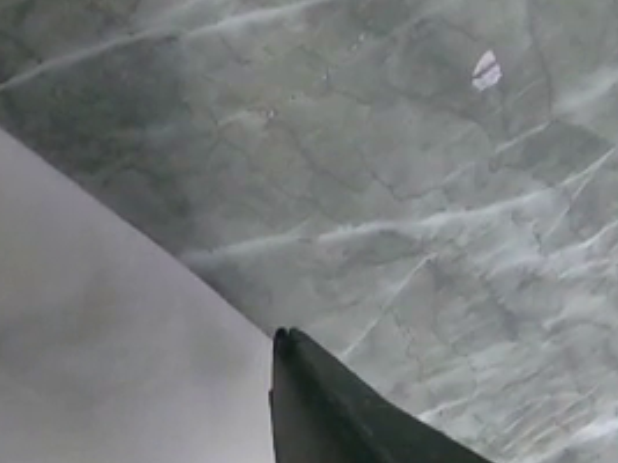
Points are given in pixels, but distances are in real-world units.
What's the distance between the point at x=15, y=415 and the point at x=211, y=128? -> 2.5 inches
For this image, determine the depth of the point at x=112, y=237. -> 5.9 inches
What's the length of the vector from the point at x=10, y=228 to the point at x=246, y=1? -> 2.0 inches
Now find how far the point at x=403, y=84 is from the point at x=19, y=376. -> 3.3 inches
I need to know if the point at x=10, y=228 is closer than 8 inches to the camera. (Y/N) -> Y
For this image, determine the depth of the point at x=19, y=376. -> 6.1 inches
Find the distance between the point at x=246, y=1 and the camera. -> 5.6 inches
